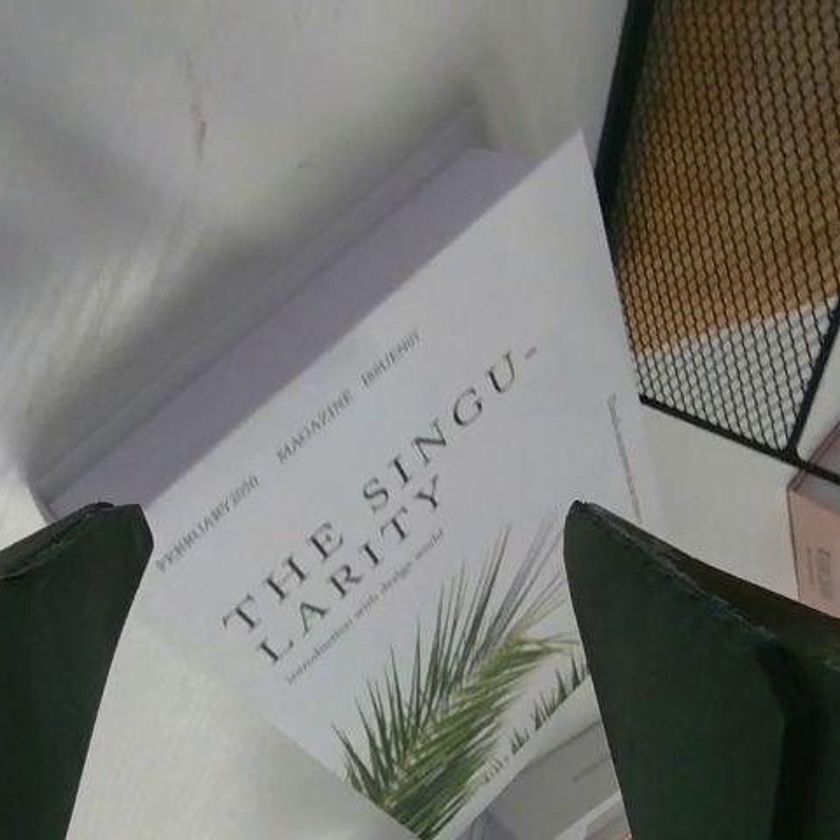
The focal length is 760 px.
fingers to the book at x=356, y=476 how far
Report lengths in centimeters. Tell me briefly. Right now, the book at x=356, y=476 is 6.5 cm from the gripper tips.
